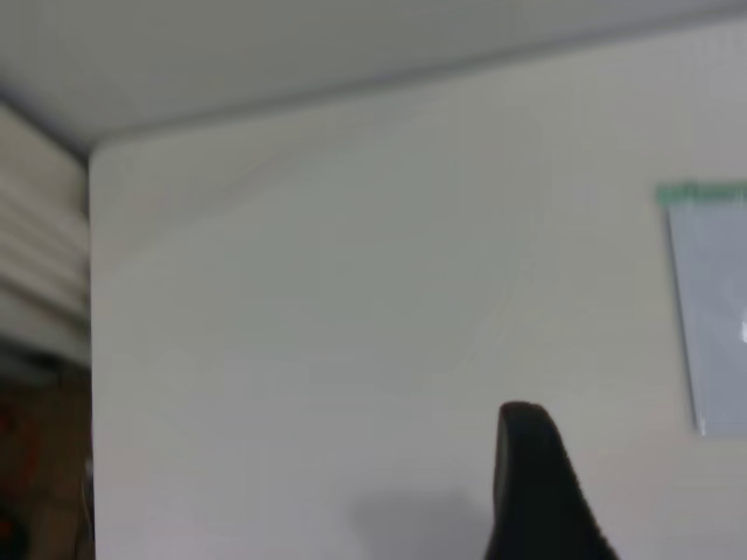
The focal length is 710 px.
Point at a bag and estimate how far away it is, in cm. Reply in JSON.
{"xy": [712, 303], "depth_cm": 64.7}
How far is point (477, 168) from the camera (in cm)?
71.9
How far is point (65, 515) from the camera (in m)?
1.698
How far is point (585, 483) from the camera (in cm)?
61.3
